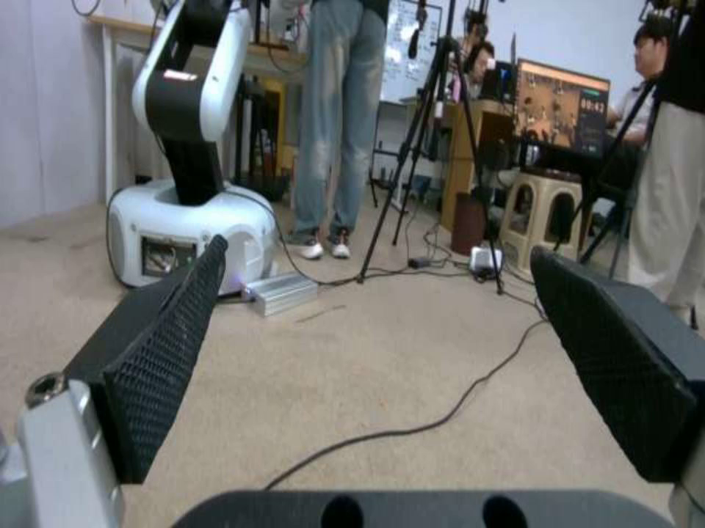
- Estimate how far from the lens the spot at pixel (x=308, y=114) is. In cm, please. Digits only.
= 143.8
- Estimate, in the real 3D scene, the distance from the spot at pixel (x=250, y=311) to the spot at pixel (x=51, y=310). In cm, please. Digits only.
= 52.4
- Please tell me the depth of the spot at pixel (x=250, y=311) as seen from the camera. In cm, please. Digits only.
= 110.3
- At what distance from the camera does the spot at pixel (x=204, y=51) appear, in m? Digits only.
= 1.199
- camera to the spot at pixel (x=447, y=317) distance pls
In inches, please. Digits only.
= 50.4
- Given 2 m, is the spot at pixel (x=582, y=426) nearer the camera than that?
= yes
